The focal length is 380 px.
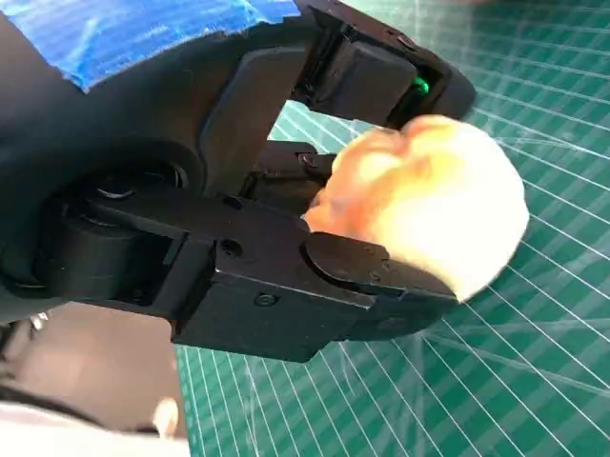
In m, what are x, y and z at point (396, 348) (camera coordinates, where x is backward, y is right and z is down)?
(-0.140, 0.035, 0.044)

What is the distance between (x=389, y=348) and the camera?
5.60 inches

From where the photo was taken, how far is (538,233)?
0.414 ft

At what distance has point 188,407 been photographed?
200 mm

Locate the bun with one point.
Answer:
(429, 214)

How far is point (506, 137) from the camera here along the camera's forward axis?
0.152 m

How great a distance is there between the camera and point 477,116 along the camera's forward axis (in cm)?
16.7

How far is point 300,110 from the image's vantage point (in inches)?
10.94

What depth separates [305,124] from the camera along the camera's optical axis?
26.5cm

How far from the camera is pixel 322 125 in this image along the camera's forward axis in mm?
250

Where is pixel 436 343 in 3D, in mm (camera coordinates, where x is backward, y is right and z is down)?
(-131, 47, 40)
